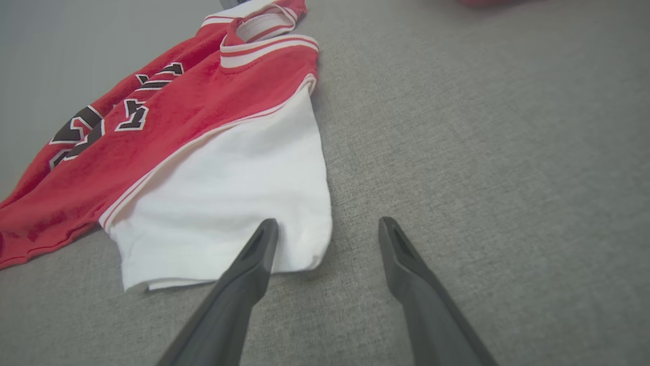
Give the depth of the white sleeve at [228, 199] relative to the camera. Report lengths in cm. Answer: 12 cm
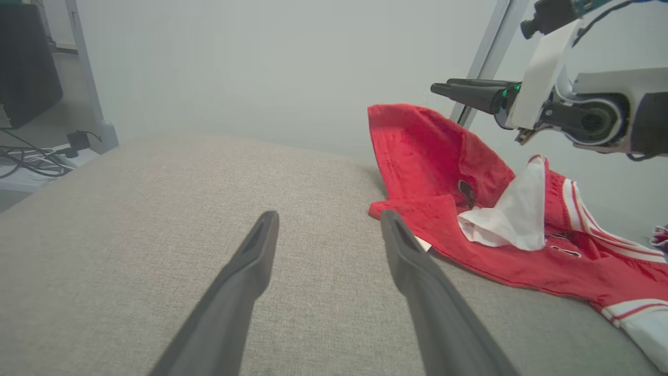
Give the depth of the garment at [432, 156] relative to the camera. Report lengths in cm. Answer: 36 cm
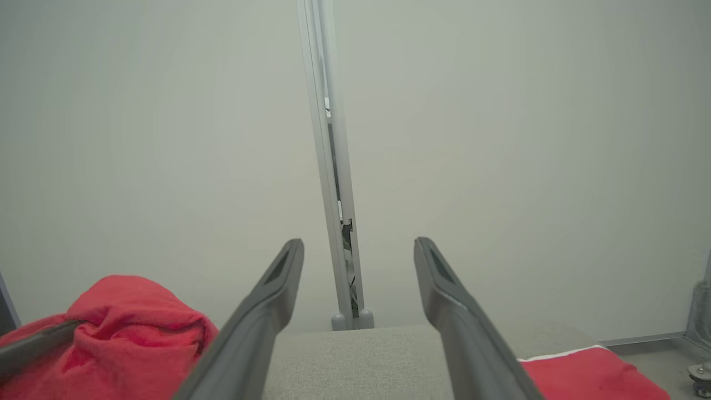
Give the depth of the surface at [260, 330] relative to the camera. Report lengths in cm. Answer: 7 cm
